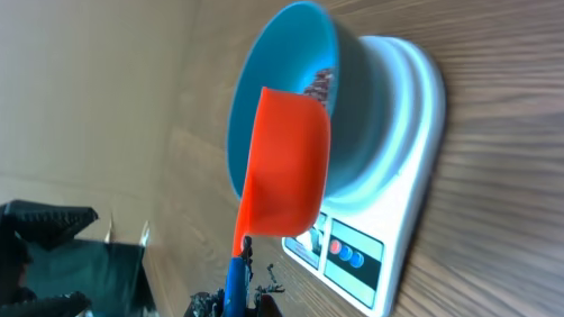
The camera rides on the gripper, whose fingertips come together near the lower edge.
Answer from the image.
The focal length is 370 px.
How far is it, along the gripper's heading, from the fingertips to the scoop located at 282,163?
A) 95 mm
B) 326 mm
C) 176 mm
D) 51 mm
D
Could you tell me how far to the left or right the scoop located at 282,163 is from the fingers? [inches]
0.5 in right
